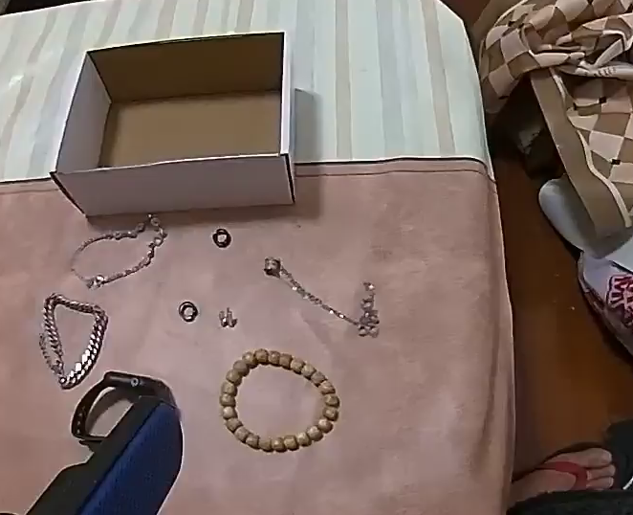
**Question:** Depth check: which is nearer the camera, the point at (x=405, y=165) or the point at (x=122, y=381)?
**Answer:** The point at (x=122, y=381).

**Question:** How far does the point at (x=328, y=13) lie from the point of view of this shot?
**Answer:** 53.2 centimeters.

**Question:** Is the point at (x=145, y=153) at less than 40 centimeters from the camera?
**Answer:** No.

**Question:** Find the real distance, not the image one, between the point at (x=122, y=381) and the point at (x=296, y=115).
**Answer:** 25.4 centimeters.

**Question:** From where this photo was taken, how far away is the point at (x=399, y=242)?
**Answer:** 43.6 centimeters.

